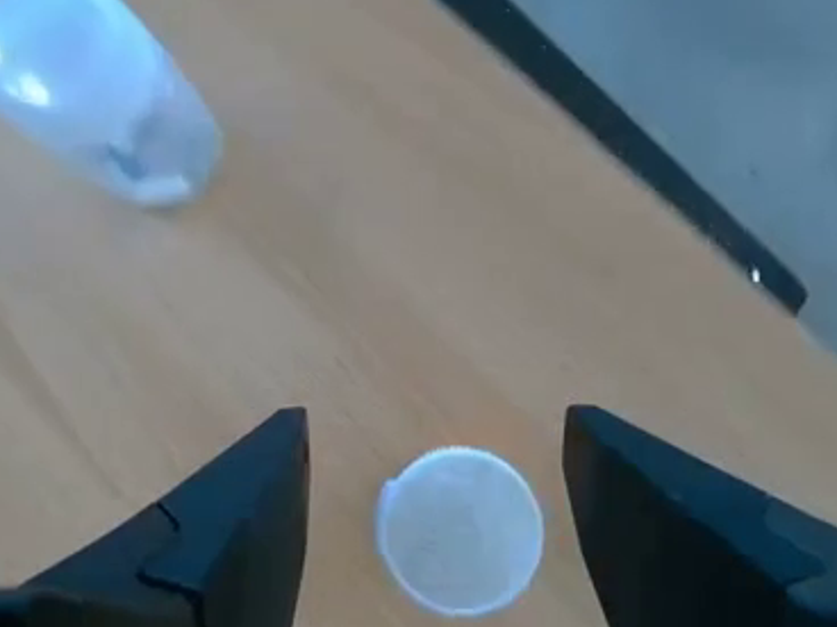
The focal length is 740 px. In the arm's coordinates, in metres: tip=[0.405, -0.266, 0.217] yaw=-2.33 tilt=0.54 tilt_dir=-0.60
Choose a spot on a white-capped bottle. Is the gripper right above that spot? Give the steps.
White-capped bottle: at (460, 530)
Spot straight below the gripper: (453, 439)
Gap right in the image ≈ 0.002 m
Gap up in the image ≈ -0.021 m
Image right, in the arm's axes = (cos(yaw), sin(yaw)) = (cos(-2.33), sin(-2.33)) = (-0.688, -0.725)
Image up, in the arm's axes = (-sin(yaw), cos(yaw)) = (0.725, -0.688)
Move = gap right · image right + gap up · image up = 0.002 · (-0.688, -0.725) + (-0.021) · (0.725, -0.688) = (-0.017, 0.013) m
Goal = tip + move = (0.405, -0.266) + (-0.017, 0.013) = (0.388, -0.253) m
Length of the move = √((-0.017)² + 0.013²) = 0.021 m
Lined up (within 0.02 m)? 0.021 ≥ 0.02, so no
